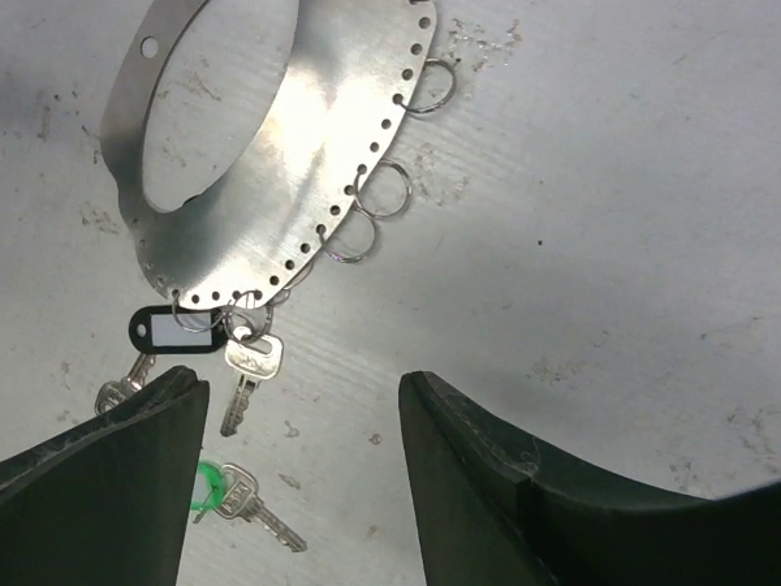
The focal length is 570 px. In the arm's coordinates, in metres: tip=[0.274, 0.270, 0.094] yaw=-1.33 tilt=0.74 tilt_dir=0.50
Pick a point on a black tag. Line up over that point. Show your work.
Black tag: at (159, 336)
Spot straight below the gripper: (354, 315)
Gap right in the picture ~ -0.090 m
Gap up in the picture ~ -0.013 m
Picture right, in the arm's axes = (cos(yaw), sin(yaw)) = (cos(-1.33), sin(-1.33)) = (0.238, -0.971)
Picture up, in the arm's axes = (-sin(yaw), cos(yaw)) = (0.971, 0.238)
Move = gap right * picture right + gap up * picture up = -0.090 * (0.238, -0.971) + (-0.013) * (0.971, 0.238) = (-0.034, 0.084) m
New position = tip + move = (0.274, 0.270) + (-0.034, 0.084) = (0.240, 0.354) m
Distance to move = sqrt((-0.034)**2 + 0.084**2) = 0.091 m
Lined up before the move (within 0.02 m)? 0.091 >= 0.02, so no
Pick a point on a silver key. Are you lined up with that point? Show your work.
Silver key: at (244, 505)
Spot straight below the gripper: (354, 315)
Gap right in the picture ~ -0.050 m
Gap up in the picture ~ -0.091 m
Picture right, in the arm's axes = (cos(yaw), sin(yaw)) = (cos(-1.33), sin(-1.33)) = (0.238, -0.971)
Picture up, in the arm's axes = (-sin(yaw), cos(yaw)) = (0.971, 0.238)
Move = gap right * picture right + gap up * picture up = -0.050 * (0.238, -0.971) + (-0.091) * (0.971, 0.238) = (-0.100, 0.027) m
New position = tip + move = (0.274, 0.270) + (-0.100, 0.027) = (0.174, 0.297) m
Distance to move = sqrt((-0.100)**2 + 0.027**2) = 0.104 m
Lined up (within 0.02 m)? 0.104 >= 0.02, so no
